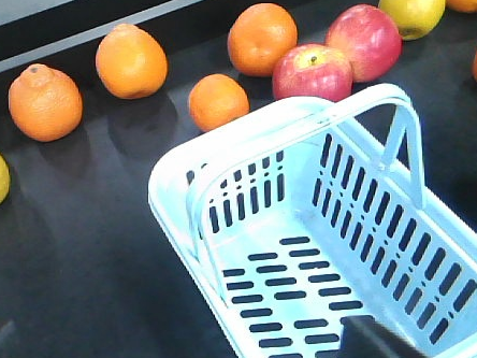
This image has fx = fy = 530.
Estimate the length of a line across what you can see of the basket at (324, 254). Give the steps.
Real size: about 19.8 cm
Endpoints: (217, 318), (431, 192)
Apparent size = sqrt((431 - 217)^2 + (318 - 192)^2) = 248 px
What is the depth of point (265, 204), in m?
0.60
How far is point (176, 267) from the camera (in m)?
0.59
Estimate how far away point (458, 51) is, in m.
0.72
